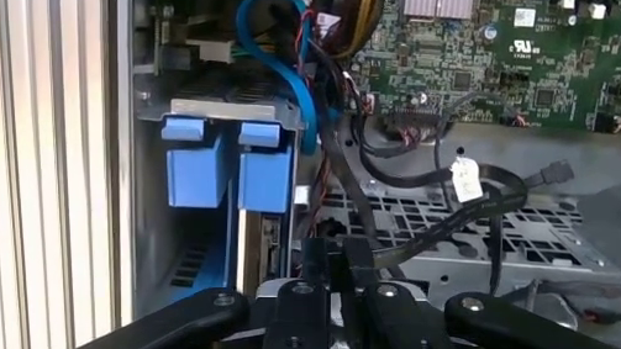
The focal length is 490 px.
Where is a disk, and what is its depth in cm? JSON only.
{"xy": [196, 164], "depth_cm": 21.0}
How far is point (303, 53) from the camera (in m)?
0.25
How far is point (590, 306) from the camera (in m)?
0.27
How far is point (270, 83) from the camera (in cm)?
25.3
